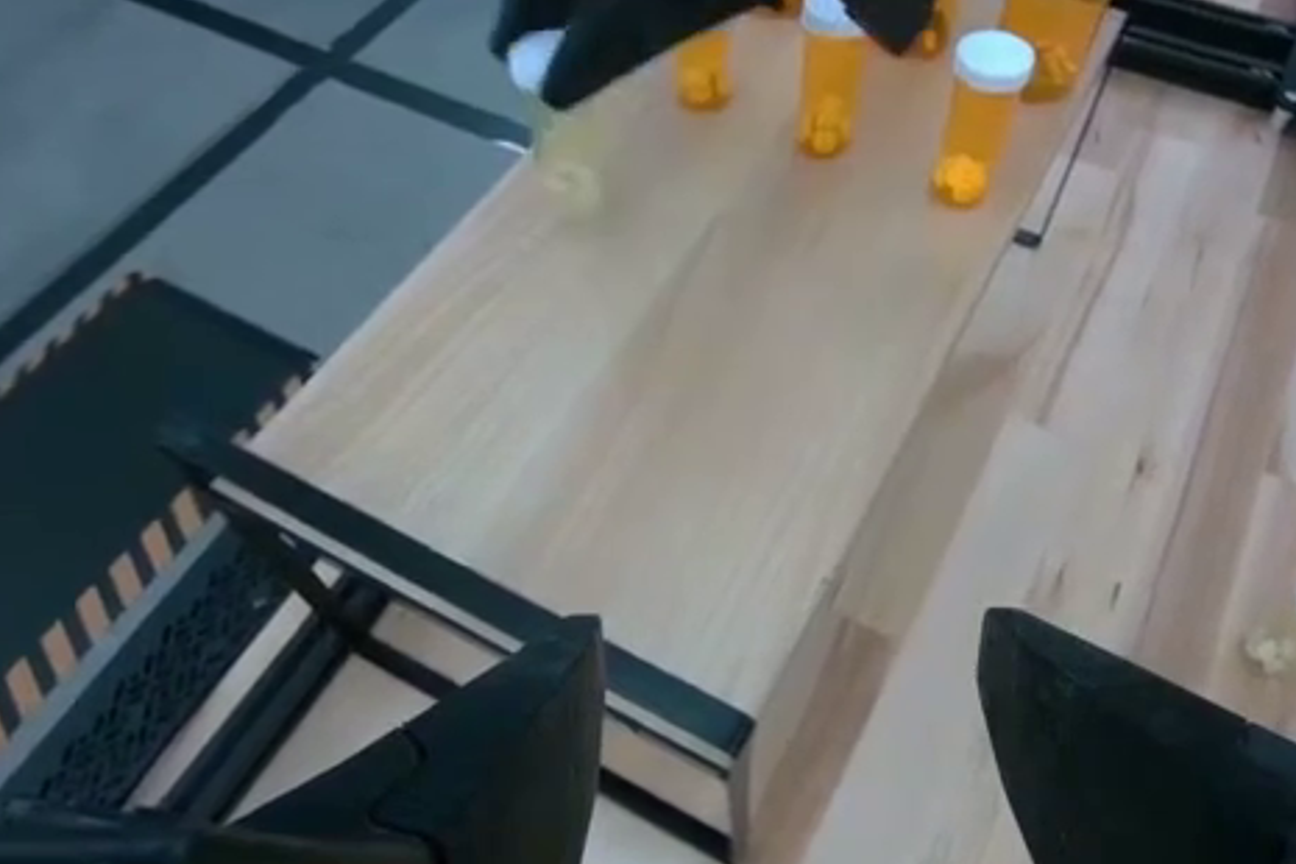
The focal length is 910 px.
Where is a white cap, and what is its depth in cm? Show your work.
Location: (993, 57)
Endpoints: (954, 62), (1032, 62)
Size in pixels = 1032 − 954 = 78 px
Actual size ≈ 2.7 cm
Depth = focal length × actual size / size in pixels = 910 × 2.7 / 78 = 31.5 cm
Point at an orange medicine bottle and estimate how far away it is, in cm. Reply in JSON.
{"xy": [831, 32], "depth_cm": 32.8}
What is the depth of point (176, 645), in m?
0.721
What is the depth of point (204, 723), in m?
0.396
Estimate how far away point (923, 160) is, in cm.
37.6
